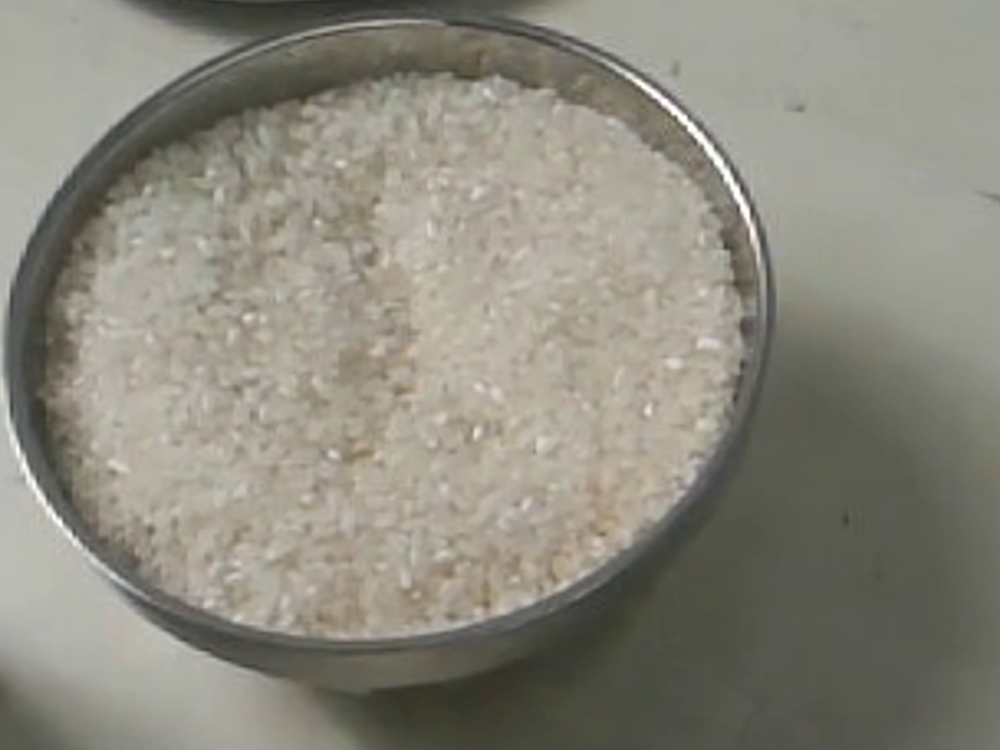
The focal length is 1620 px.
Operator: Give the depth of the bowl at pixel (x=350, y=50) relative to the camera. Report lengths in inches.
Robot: I'd say 13 inches.
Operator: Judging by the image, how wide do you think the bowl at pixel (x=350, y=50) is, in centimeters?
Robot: Something like 13 centimeters.
